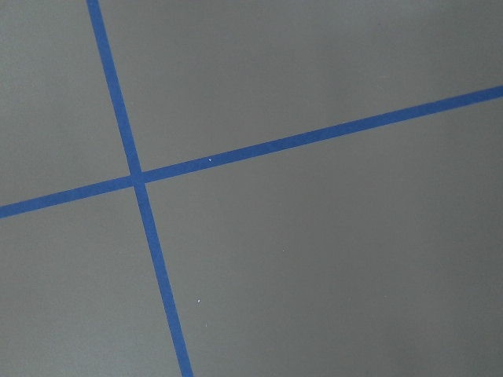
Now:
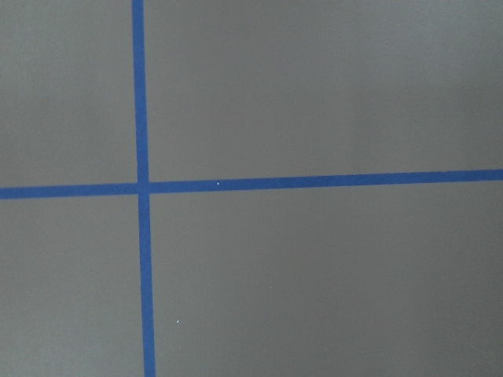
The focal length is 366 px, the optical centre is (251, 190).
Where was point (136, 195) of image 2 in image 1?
[132, 188]
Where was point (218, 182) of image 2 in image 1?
[210, 158]
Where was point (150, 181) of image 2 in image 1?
[143, 170]
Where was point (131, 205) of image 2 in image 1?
[129, 198]
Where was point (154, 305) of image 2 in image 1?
[172, 289]
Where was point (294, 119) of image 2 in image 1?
[272, 80]
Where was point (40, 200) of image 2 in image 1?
[41, 211]
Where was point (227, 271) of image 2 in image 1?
[236, 243]
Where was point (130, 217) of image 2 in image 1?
[131, 210]
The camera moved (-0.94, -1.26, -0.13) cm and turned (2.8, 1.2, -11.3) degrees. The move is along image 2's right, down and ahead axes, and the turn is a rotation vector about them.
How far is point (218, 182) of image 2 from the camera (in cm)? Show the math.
Match in image 1: (210, 158)
Lens distortion: small
Corrected for the turn = (210, 158) rotated by (-2.8, -1.2, 11.3) degrees = (208, 168)
Parallax in y = 168 − 182 = -14 px
Pixels from centre = 168 − 190 = -22 px
Depth = (focal length × move down − pixels from centre × move ahead) / parallax = (366 × (-1.26) − (-22) × (-0.13)) / (-14) = (-461.16 − 2.86) / (-14) = -464.02 / (-14) = 33.1 cm
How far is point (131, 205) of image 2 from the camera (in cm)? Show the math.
Match in image 1: (129, 198)
Lens distortion: small
Corrected for the turn = (129, 198) rotated by (-2.8, -1.2, 11.3) degrees = (119, 191)
Parallax in y = 191 − 205 = -14 px
Pixels from centre = 191 − 190 = 1 px
Depth = (focal length × move down − pixels from centre × move ahead) / parallax = (366 × (-1.26) − 1 × (-0.13)) / (-14) = (-461.16 − (-0.13)) / (-14) = -461.03 / (-14) = 32.9 cm
